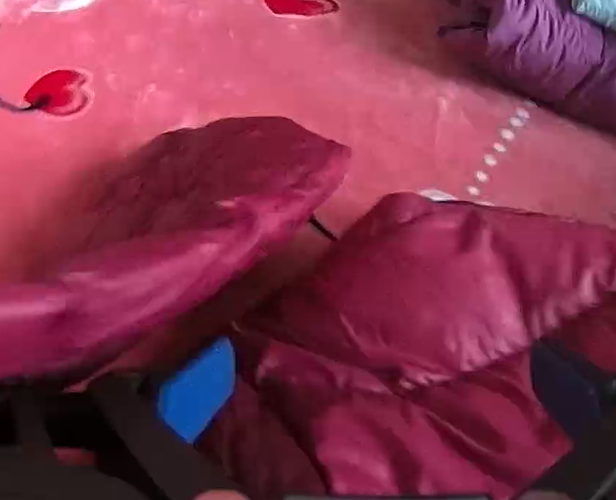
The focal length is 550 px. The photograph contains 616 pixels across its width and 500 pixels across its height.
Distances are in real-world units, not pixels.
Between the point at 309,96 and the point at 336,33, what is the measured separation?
3.20 inches

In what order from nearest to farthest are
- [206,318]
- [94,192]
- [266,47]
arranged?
1. [206,318]
2. [94,192]
3. [266,47]

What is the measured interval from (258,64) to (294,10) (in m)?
0.079

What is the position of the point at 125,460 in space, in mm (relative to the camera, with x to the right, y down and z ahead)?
(-29, 33, 78)

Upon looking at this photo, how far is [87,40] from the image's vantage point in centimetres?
32.3

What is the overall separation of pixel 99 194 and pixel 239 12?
189mm

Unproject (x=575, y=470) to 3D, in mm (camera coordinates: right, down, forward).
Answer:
(35, 31, 64)

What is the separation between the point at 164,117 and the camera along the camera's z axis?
285 mm

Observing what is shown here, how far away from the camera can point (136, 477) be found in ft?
0.248

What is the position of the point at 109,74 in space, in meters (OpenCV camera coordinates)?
(-0.121, -0.101, 0.302)

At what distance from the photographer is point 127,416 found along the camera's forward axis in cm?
8.5

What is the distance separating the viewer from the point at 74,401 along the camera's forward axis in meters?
0.091

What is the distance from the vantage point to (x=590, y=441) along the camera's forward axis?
0.230 ft

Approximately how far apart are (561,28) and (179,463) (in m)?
0.329

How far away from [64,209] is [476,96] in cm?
25.2

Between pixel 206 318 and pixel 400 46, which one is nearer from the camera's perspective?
pixel 206 318

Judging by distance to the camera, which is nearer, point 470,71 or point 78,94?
point 78,94

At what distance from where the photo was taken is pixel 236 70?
317 mm

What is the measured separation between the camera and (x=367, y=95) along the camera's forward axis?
0.316 metres

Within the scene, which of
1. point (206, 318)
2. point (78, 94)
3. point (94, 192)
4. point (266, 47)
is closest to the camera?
point (206, 318)

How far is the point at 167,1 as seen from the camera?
0.364 m

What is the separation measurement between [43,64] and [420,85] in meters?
0.240
